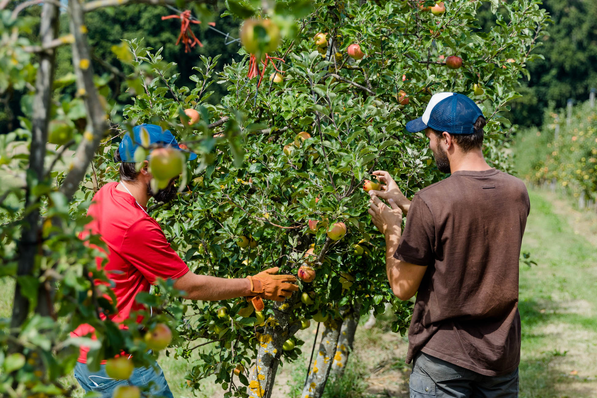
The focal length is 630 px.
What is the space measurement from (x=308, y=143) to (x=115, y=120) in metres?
0.92

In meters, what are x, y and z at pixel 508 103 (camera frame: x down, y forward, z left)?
(-0.44, 2.90, -0.96)

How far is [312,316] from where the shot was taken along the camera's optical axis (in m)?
2.79

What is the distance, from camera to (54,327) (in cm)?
106

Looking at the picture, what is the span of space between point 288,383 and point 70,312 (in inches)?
138

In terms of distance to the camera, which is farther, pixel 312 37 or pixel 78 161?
pixel 312 37

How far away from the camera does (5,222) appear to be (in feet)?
8.84

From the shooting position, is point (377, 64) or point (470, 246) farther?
point (377, 64)

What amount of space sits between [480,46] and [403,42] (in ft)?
1.44

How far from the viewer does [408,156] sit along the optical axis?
2.57 m

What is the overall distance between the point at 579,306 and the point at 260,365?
17.3 feet

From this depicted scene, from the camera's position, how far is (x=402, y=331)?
3.02 m

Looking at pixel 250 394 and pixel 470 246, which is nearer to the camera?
pixel 470 246

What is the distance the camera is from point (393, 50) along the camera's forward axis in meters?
2.71

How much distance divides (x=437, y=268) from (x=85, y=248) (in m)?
1.33

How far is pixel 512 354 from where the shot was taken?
2.18 meters

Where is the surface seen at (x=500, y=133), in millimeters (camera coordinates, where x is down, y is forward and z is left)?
(-286, 2754, -873)

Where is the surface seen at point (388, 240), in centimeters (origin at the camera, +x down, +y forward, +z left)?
(14, 224, -32)

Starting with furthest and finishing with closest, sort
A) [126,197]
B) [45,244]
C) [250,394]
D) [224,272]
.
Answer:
[250,394] > [224,272] > [126,197] > [45,244]

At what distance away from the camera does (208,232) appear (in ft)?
7.88

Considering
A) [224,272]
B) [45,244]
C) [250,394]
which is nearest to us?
[45,244]

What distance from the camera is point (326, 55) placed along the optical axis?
2891 millimetres

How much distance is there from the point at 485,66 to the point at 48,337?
2414 mm
